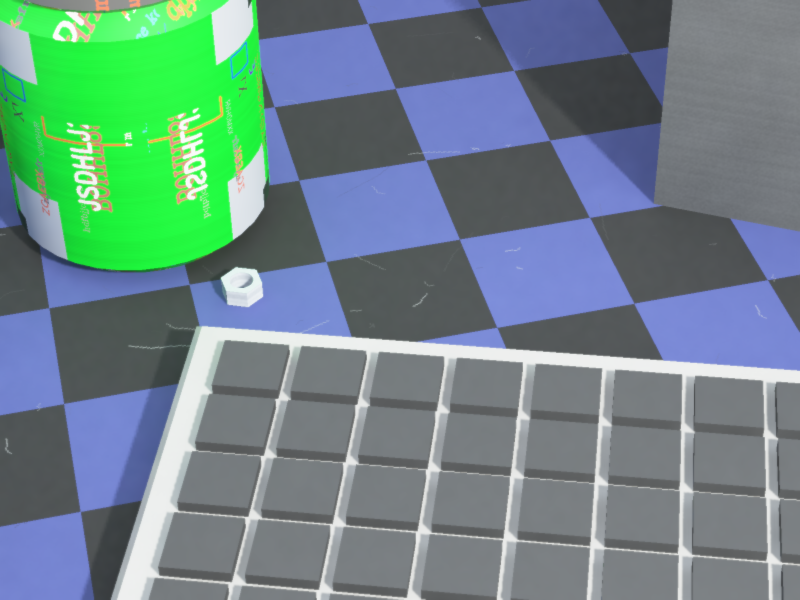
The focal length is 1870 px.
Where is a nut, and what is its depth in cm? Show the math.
Pixel: (239, 281)
Endpoints: (222, 289), (261, 285)
Span in the image = √((261 − 222)² + (289 − 285)²) = 39 px
Real span ≈ 1.0 cm
Distance from the camera = focal length × real span / span in the image = 1870 × 1.0 / 39 = 47.9 cm
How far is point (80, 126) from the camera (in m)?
0.46
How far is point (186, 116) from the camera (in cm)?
46.7
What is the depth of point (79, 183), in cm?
47.6
